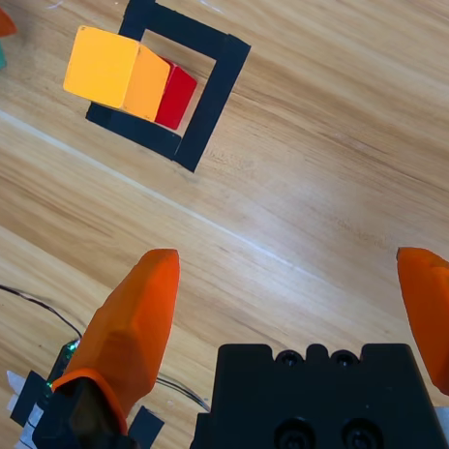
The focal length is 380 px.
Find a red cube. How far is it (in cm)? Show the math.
Location: (178, 95)
Opposite edges: (170, 128), (183, 69)
Span in the image = √((183 − 170)² + (128 − 69)²) = 60 px
Actual span ≈ 4.2 cm
Depth = focal length × actual span / span in the image = 380 × 4.2 / 60 = 26.6 cm
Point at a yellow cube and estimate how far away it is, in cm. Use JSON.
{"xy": [110, 71], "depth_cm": 21.1}
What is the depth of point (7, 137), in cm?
31.8
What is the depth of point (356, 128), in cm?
27.1
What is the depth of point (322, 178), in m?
0.28
